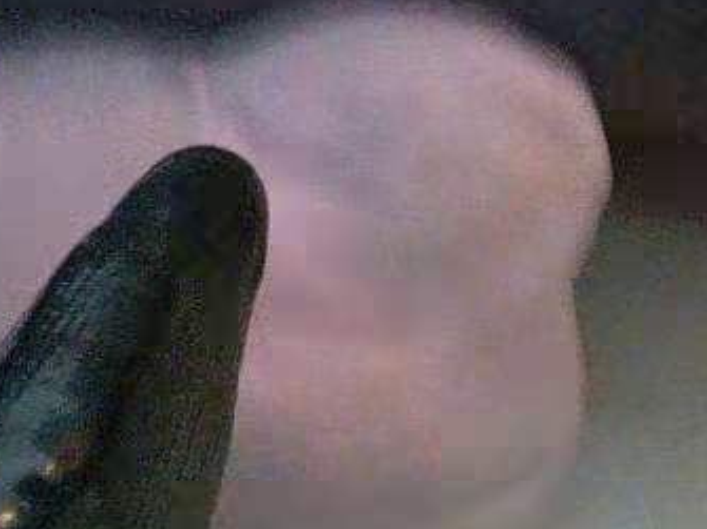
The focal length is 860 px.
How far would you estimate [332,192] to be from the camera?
10.84 inches

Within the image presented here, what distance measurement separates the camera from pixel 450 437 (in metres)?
0.326

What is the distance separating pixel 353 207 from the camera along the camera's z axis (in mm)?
274

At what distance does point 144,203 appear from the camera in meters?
0.081

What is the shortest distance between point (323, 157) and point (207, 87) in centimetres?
5.6

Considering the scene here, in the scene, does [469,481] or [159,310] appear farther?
[469,481]

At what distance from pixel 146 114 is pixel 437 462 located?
16.9 centimetres

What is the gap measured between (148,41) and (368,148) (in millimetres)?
99

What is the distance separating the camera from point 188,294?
73 millimetres

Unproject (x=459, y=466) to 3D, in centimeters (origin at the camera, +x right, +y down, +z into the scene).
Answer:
(4.2, 7.8, 33.7)

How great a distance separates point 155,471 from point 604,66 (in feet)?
0.724

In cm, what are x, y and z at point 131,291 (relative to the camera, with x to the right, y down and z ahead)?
(-1.7, 0.2, 6.9)

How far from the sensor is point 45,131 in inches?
12.02

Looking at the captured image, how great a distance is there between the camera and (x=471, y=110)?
254 millimetres

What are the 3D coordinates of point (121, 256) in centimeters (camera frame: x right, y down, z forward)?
(-1.9, -0.1, 7.3)

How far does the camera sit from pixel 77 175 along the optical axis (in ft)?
0.982

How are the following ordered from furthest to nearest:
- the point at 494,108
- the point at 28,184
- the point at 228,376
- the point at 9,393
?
the point at 28,184 → the point at 494,108 → the point at 228,376 → the point at 9,393

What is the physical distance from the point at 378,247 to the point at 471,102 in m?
0.056

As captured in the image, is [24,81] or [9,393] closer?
[9,393]

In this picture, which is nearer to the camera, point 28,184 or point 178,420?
point 178,420

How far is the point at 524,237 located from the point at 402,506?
13.6 centimetres

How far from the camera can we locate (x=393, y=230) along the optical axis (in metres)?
0.272

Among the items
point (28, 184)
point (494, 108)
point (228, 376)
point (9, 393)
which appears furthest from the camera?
point (28, 184)
